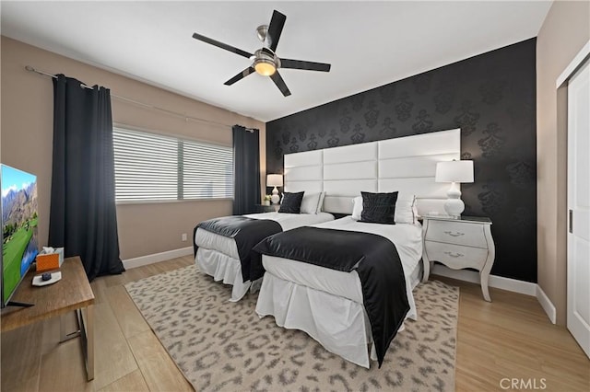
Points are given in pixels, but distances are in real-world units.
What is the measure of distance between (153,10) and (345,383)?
10.7 feet

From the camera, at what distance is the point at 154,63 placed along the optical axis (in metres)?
2.87

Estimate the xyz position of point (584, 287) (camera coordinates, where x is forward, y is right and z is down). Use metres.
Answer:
(1.55, 1.98, 0.63)

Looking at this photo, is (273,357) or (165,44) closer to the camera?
(273,357)

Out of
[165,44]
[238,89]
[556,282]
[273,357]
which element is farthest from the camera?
[238,89]

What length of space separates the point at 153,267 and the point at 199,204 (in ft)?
4.11

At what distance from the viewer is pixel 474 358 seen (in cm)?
151

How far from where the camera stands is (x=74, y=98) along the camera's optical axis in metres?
2.74

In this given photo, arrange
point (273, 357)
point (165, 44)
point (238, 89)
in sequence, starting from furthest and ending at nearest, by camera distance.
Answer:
point (238, 89) > point (165, 44) > point (273, 357)

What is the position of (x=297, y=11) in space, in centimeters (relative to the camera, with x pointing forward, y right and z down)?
(202, 2, -165)

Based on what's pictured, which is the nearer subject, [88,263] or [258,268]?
[258,268]

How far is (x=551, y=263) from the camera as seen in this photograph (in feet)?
6.55

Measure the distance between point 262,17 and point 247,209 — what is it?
132 inches

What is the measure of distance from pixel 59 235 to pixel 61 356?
1.67 meters

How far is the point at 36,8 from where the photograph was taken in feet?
6.63

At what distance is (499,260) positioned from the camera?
2.56 metres

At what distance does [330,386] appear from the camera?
1293 millimetres

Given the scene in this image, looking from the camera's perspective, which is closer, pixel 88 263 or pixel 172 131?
pixel 88 263

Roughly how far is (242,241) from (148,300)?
1.14 m

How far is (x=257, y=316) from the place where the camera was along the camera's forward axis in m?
2.01

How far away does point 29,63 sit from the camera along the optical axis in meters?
2.50

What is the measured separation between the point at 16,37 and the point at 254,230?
128 inches

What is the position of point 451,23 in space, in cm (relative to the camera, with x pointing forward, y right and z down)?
(217, 150, -166)
